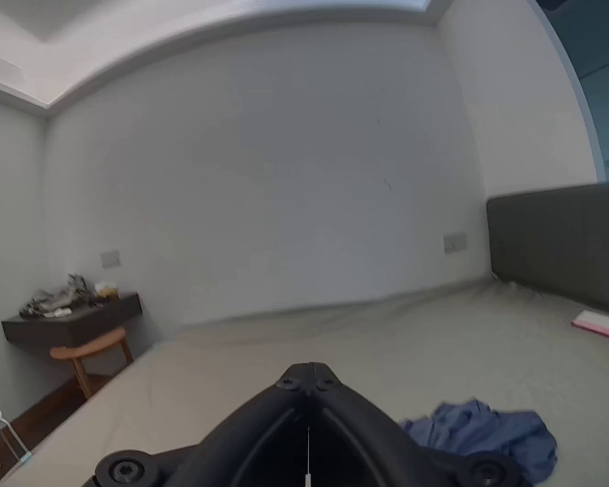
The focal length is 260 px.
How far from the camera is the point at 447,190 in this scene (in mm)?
1407

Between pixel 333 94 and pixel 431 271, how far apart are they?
1206mm

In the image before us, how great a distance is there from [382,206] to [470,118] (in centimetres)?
91.1

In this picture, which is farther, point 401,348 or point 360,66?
point 360,66

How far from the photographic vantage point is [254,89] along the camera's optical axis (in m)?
1.381

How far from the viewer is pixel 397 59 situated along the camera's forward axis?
1.367m

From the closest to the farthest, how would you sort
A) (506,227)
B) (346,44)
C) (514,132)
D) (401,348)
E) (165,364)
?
(401,348)
(165,364)
(514,132)
(506,227)
(346,44)

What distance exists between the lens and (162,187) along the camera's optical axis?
1.409 metres

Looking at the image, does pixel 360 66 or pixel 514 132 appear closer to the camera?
pixel 514 132

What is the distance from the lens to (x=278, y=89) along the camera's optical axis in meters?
1.381

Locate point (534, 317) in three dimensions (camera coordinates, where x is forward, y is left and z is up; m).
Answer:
(0.745, -0.920, -0.288)

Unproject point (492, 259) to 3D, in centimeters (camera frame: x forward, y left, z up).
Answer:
(136.7, -118.2, -9.4)

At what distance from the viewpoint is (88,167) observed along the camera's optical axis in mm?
1395

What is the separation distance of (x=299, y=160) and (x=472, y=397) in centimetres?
132.4

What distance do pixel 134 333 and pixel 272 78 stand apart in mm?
1884

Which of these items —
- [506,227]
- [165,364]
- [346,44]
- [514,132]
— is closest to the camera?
[165,364]

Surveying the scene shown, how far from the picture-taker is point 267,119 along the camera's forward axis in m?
1.390

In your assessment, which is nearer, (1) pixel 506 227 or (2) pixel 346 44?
(1) pixel 506 227

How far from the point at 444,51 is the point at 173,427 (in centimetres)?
247.2

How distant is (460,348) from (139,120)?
210.5cm

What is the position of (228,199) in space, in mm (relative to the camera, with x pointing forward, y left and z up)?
(1413, 428, 250)

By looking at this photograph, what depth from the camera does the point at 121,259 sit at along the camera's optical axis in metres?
1.432

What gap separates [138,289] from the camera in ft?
4.741
